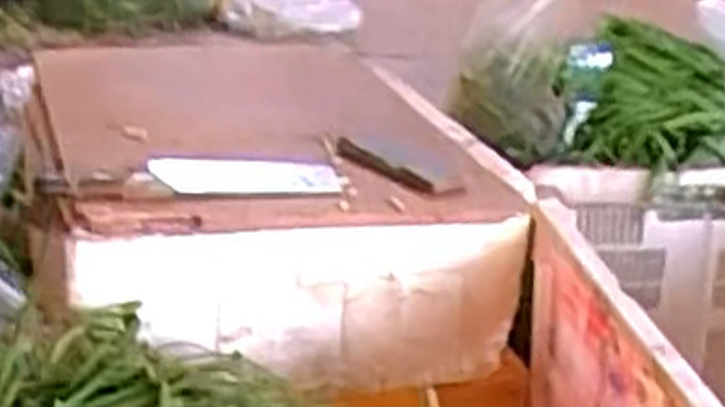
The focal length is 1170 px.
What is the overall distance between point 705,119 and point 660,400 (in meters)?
0.476

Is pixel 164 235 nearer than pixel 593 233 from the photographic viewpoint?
Yes

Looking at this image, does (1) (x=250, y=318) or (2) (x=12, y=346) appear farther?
(1) (x=250, y=318)

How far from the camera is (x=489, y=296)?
1242 millimetres

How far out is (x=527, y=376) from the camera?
1.340 meters

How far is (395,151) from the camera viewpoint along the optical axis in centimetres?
131.7

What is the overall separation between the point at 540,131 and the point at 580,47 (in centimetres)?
11.8

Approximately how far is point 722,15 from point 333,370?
0.731m

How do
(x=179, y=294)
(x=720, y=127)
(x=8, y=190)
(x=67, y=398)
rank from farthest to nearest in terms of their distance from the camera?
(x=8, y=190) > (x=720, y=127) > (x=179, y=294) > (x=67, y=398)

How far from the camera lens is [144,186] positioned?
1.098 meters

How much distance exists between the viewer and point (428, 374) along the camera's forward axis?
128.9 cm

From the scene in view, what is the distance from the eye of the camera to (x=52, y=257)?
1152 millimetres

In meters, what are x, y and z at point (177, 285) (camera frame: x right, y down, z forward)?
(-0.183, 0.081, 1.161)

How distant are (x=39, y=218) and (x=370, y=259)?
336mm

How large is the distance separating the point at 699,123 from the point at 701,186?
7.7 cm

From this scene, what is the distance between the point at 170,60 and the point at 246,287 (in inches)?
17.96

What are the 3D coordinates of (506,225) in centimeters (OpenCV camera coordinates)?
(14.3, 2.2, 116.1)

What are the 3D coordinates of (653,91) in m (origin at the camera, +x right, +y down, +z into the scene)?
(0.351, -0.135, 1.403)

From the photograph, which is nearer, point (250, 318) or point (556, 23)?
point (250, 318)

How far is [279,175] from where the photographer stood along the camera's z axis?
1.201 metres

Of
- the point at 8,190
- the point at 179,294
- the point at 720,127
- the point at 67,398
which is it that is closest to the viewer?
the point at 67,398

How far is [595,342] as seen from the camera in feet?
3.873

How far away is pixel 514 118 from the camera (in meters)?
1.472
